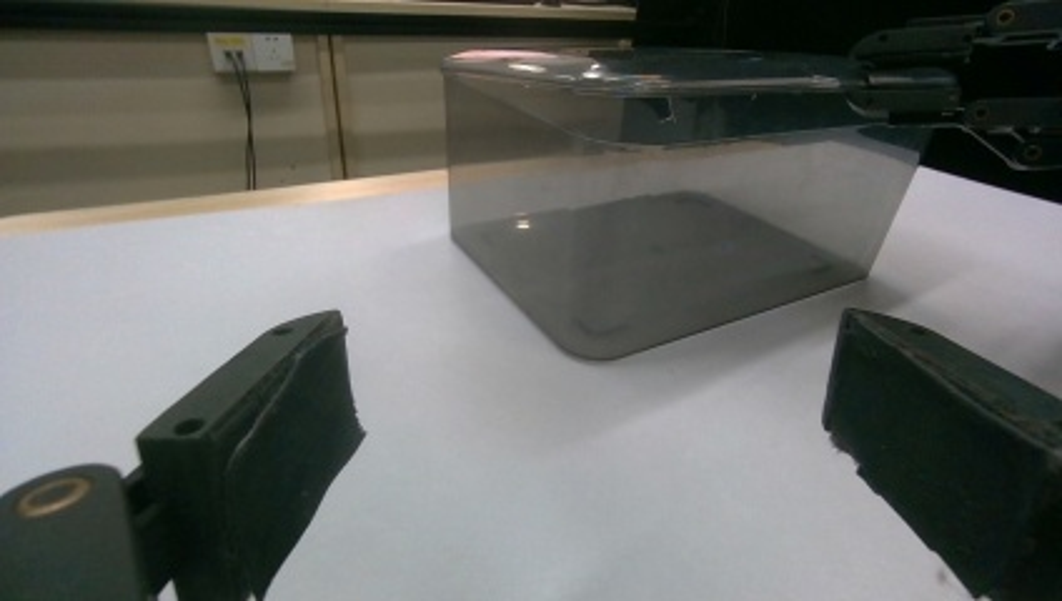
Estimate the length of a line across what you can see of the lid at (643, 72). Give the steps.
True span ≈ 18.9 cm
Edges: (444, 72), (860, 72)
Apparent span = 860 − 444 = 416 px
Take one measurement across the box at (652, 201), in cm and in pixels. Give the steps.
True span ≈ 25.4 cm
Edges: (449, 205), (902, 197)
Apparent span = √((902 − 449)² + (205 − 197)²) = 453 px
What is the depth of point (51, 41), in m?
1.039
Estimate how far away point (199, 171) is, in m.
1.272
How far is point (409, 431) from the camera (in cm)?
20.2
